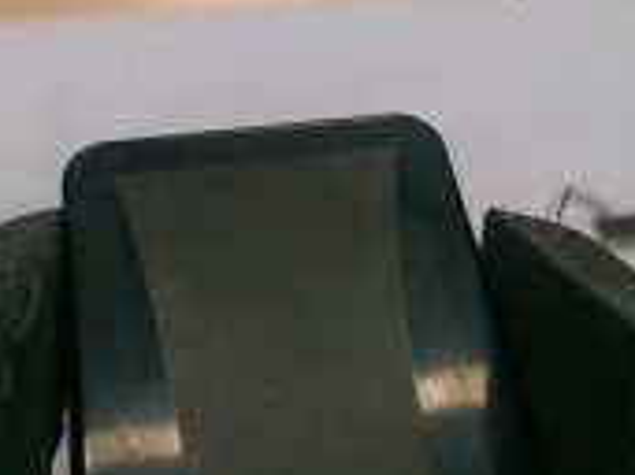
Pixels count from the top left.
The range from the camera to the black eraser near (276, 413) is 0.08 metres.
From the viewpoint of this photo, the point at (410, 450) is 0.08 metres away.
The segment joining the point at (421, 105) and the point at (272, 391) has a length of 0.17 metres.
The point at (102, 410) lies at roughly 0.08 metres from the camera.
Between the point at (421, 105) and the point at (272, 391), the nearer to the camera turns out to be the point at (272, 391).
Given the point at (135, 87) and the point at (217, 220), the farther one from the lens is the point at (135, 87).
